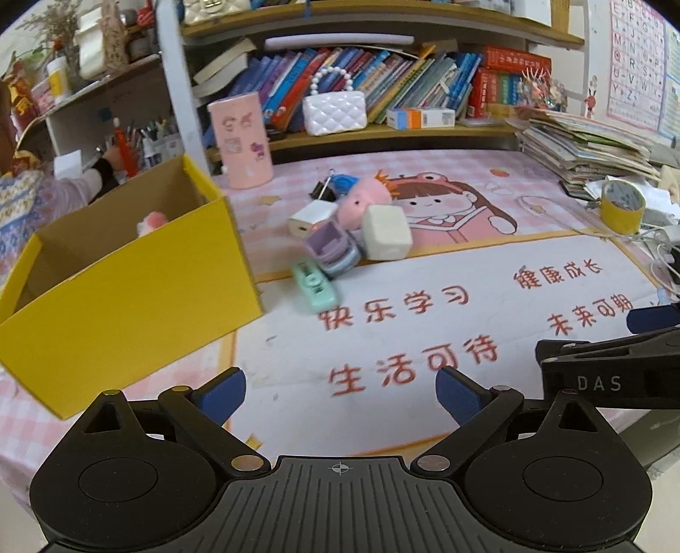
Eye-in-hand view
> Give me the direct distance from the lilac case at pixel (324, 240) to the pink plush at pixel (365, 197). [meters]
0.091 meters
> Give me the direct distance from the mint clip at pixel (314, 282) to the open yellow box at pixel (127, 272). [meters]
0.158 meters
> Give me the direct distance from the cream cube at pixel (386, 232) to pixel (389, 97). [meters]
0.468 meters
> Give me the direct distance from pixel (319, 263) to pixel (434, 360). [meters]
0.134 meters
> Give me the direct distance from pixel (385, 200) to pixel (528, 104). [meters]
0.565 meters
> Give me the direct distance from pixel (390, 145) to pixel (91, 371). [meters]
0.644 meters
